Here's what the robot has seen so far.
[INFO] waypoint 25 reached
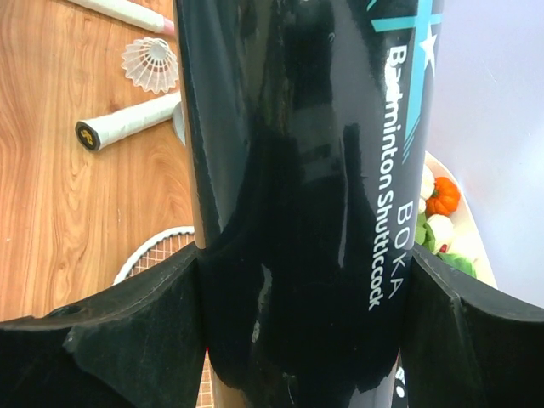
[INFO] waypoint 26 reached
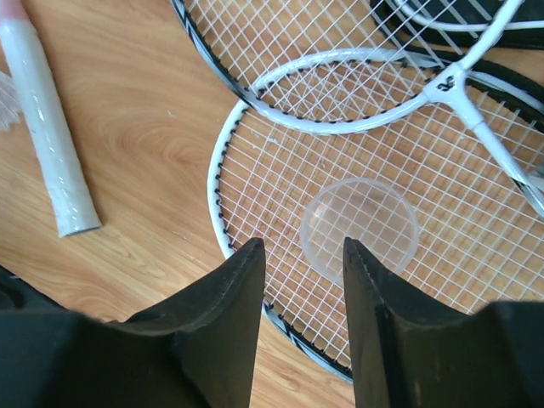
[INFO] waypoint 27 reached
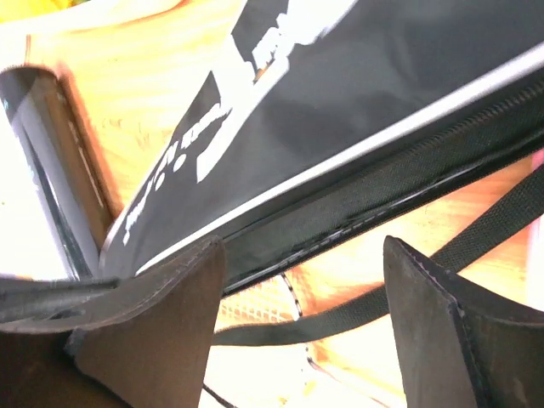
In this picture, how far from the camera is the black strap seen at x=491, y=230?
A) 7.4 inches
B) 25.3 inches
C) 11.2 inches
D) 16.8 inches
A) 7.4 inches
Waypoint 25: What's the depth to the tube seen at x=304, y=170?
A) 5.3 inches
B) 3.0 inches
B) 3.0 inches
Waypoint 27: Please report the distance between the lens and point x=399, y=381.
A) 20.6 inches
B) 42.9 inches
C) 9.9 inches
C) 9.9 inches
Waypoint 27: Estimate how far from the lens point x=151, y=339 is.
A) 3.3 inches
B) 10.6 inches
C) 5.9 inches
A) 3.3 inches
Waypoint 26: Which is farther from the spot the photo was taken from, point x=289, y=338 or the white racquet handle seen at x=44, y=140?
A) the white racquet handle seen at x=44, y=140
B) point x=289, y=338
A) the white racquet handle seen at x=44, y=140
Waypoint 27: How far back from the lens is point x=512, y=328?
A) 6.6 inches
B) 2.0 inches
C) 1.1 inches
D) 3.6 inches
B) 2.0 inches
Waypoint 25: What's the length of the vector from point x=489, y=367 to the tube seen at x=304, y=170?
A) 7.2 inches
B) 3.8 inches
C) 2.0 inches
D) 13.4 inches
C) 2.0 inches
